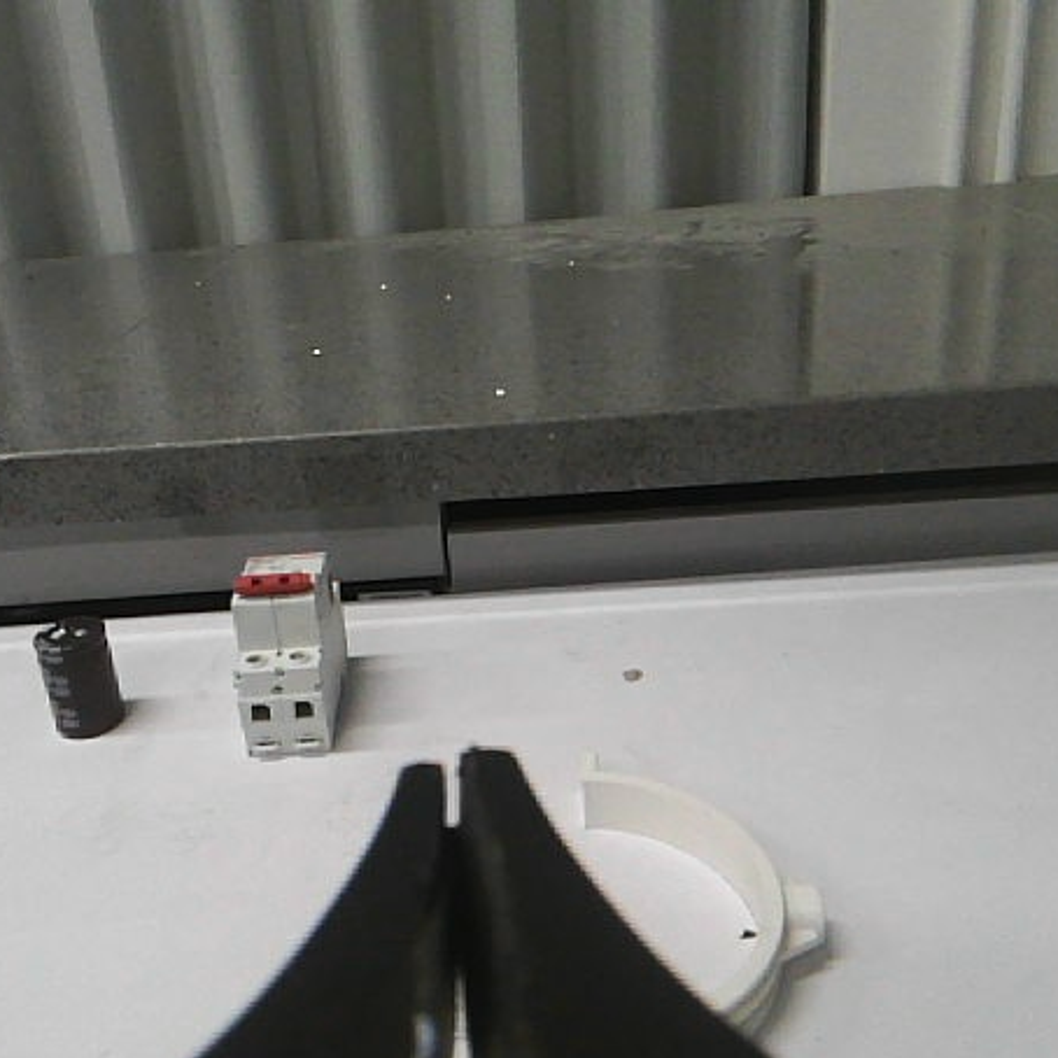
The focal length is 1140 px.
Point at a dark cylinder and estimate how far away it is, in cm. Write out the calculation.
Location: (73, 651)
Endpoints: (66, 621), (94, 734)
Span in pixels = √((94 − 66)² + (734 − 621)²) = 116 px
True span ≈ 5.1 cm
Depth = focal length × true span ÷ span in pixels = 1140 × 5.1 ÷ 116 = 50.1 cm
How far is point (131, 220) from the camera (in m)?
1.093
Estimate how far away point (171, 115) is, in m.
1.085
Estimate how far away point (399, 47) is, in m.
1.038
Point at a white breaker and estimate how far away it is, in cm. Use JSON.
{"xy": [285, 600], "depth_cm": 46.5}
